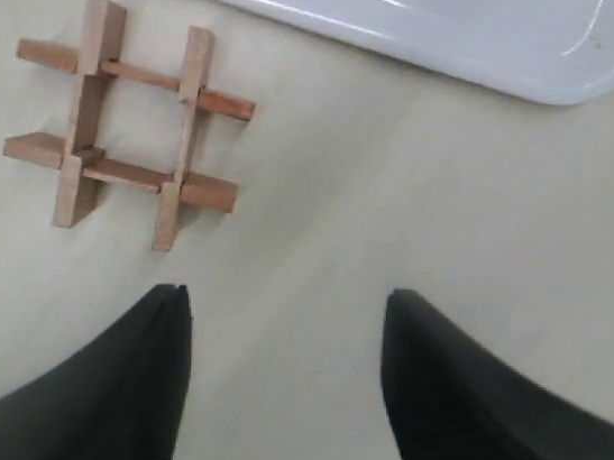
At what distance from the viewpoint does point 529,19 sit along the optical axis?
0.630ft

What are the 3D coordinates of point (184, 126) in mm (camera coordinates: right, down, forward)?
(-39, -33, 174)

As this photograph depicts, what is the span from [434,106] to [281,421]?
13.6 centimetres

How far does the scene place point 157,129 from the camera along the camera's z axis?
19.5 centimetres

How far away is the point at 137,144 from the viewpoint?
19.5 centimetres

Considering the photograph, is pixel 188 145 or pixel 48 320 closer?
pixel 188 145

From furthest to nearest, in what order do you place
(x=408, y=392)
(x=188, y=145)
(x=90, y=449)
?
1. (x=188, y=145)
2. (x=408, y=392)
3. (x=90, y=449)

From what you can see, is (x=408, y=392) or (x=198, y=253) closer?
(x=408, y=392)

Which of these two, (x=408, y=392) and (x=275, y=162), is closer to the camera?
(x=408, y=392)

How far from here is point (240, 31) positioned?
0.617 ft

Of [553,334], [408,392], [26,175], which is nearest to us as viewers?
[408,392]

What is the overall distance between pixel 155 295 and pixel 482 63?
0.143 m

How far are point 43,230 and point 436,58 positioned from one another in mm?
154

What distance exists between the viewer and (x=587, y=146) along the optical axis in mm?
205

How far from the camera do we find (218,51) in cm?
19.0

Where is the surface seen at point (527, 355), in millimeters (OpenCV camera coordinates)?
(87, 49, 224)

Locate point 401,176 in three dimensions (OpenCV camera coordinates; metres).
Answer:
(0.035, -0.020, 0.204)

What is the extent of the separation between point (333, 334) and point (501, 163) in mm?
90

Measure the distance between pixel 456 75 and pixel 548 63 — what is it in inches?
1.27

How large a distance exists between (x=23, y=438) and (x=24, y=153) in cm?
13.1

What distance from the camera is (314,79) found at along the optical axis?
19.3 centimetres

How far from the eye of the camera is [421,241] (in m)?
0.210

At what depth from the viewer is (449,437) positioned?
0.268 feet
